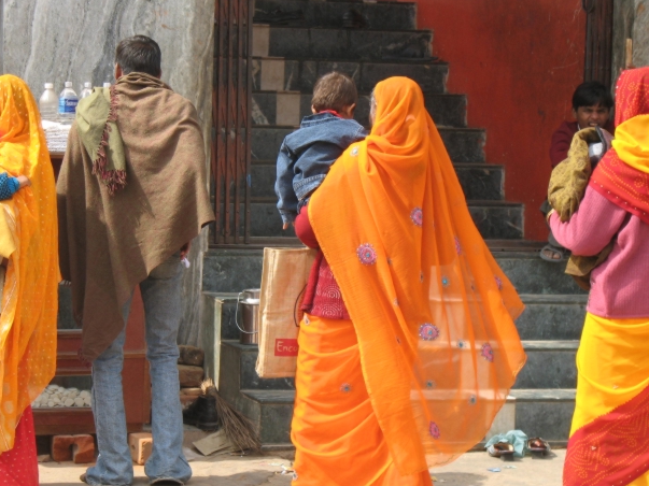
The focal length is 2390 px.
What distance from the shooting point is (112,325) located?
35.4 ft

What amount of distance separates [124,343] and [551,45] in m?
6.21

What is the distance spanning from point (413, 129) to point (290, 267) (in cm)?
99

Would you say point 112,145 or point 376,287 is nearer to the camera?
point 376,287

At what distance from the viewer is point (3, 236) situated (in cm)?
866

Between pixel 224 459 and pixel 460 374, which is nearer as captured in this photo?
pixel 460 374

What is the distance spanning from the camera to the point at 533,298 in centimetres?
1450

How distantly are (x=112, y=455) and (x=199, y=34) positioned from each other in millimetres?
3709

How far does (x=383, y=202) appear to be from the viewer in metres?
8.87

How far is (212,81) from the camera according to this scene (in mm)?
14157

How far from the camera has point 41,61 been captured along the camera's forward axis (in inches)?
532

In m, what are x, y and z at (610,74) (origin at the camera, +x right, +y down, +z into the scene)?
(1.84, -1.08, 15.35)

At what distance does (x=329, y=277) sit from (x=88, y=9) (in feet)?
16.0

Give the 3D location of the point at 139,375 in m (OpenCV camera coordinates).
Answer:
(-0.94, 0.68, 12.16)

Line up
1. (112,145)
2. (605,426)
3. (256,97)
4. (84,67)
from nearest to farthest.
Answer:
(605,426) < (112,145) < (84,67) < (256,97)

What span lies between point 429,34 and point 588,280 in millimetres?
11328

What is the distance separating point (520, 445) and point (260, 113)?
5587mm

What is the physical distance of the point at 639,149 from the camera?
849 centimetres

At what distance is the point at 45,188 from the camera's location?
9.46 meters

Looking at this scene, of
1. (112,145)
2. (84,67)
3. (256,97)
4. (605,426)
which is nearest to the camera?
(605,426)

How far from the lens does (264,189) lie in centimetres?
1637

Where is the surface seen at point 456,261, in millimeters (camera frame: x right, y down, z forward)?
(512, 73, 9259)

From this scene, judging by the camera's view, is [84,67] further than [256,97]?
No
